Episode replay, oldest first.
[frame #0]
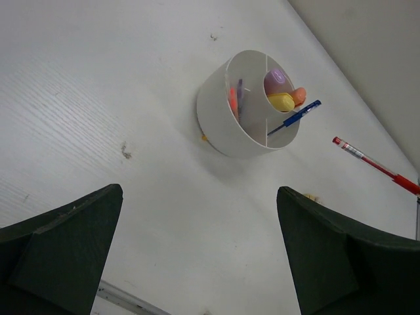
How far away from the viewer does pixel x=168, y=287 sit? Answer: Approximately 32.6 centimetres.
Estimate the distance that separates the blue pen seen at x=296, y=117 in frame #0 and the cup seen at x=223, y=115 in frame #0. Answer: Approximately 12.5 centimetres.
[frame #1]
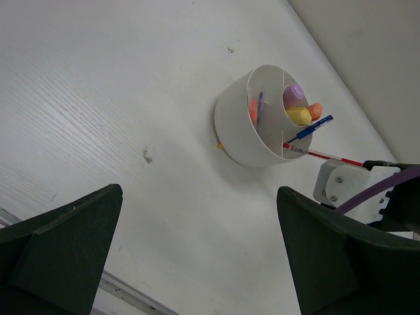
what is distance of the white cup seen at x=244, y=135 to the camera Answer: Approximately 35.0 centimetres.
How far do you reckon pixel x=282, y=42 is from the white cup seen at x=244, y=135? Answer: Approximately 35.0 centimetres.
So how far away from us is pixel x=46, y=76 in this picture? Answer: Approximately 29.1 centimetres.
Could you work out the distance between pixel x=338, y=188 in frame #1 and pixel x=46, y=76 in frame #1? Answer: Approximately 33.4 centimetres.
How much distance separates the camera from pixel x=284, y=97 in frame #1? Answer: Approximately 34.2 centimetres.
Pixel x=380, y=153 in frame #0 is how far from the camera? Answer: Approximately 72.6 centimetres.
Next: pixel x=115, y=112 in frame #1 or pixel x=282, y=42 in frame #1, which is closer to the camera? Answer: Pixel x=115, y=112 in frame #1.
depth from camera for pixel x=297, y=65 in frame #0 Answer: Approximately 58.6 centimetres.
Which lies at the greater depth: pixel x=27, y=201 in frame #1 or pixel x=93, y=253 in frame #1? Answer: Pixel x=27, y=201 in frame #1.
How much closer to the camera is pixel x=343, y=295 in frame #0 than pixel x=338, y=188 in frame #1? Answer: 15.6 centimetres.
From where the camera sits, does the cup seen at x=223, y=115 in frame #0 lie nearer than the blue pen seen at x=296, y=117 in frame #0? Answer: Yes.
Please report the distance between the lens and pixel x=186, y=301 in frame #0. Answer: Approximately 33.6 centimetres.
